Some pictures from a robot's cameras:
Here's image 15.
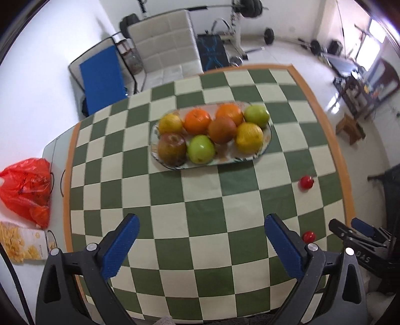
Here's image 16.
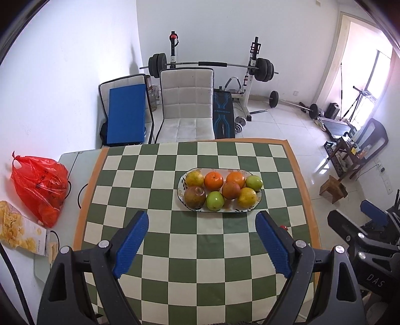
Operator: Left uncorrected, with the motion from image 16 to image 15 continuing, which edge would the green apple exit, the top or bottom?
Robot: Top.
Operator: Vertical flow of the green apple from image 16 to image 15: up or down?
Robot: Up.
